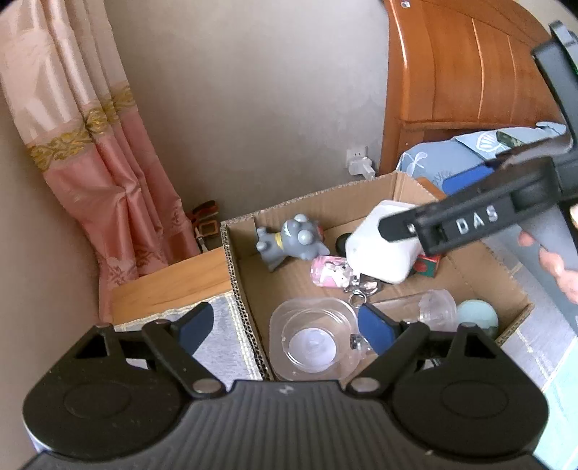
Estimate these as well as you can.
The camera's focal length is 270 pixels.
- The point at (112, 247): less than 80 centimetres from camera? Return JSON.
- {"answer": true}
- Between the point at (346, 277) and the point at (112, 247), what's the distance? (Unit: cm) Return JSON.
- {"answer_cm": 51.7}
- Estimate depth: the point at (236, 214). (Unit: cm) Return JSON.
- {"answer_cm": 98.7}
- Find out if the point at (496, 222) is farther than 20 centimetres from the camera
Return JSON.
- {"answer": false}
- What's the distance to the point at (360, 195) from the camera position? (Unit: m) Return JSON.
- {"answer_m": 0.339}
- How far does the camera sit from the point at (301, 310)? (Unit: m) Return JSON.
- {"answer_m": 0.222}
